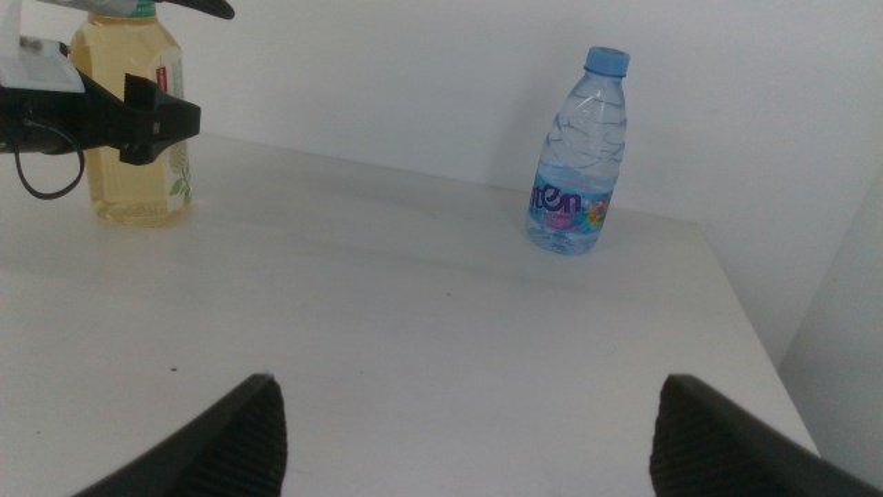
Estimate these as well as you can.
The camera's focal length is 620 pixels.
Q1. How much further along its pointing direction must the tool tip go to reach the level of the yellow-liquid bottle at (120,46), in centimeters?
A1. 33.1 cm

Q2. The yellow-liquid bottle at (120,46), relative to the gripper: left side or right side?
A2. left

